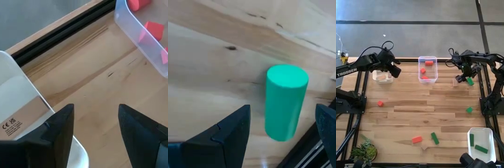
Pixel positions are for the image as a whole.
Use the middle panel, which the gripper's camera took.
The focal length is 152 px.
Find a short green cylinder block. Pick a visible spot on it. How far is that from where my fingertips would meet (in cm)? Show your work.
Where the fingertips would meet: pixel (284, 110), depth ≈ 10.9 cm
Short green cylinder block: pixel (284, 101), depth ≈ 10.9 cm
Forward = object depth - fingertip depth = 10.9 - 10.9 = 0.0 cm
Right of the fingertips ≈ 0.0 cm
Down from the fingertips ≈ -0.6 cm
Total distance = √(forward² + right² + down²) = √(0.0² + 0.0² + (-0.6)²) = 0.6 cm
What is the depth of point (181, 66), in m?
0.104
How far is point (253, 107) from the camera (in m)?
0.149
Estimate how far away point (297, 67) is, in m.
0.122
